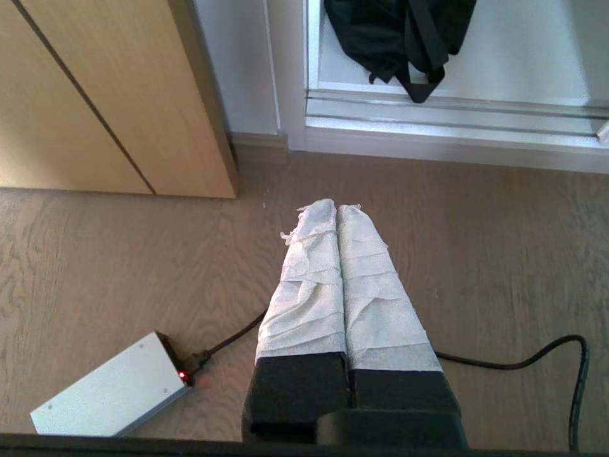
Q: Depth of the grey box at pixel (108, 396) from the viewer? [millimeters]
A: about 597 millimeters
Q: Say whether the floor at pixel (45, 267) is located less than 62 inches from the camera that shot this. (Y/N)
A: Y
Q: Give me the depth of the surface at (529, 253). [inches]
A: about 29.3 inches
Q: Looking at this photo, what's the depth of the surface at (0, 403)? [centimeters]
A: about 64.6 centimeters
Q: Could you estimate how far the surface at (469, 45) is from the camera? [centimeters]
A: about 83.9 centimeters
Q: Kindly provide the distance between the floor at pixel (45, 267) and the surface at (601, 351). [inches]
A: about 38.3 inches
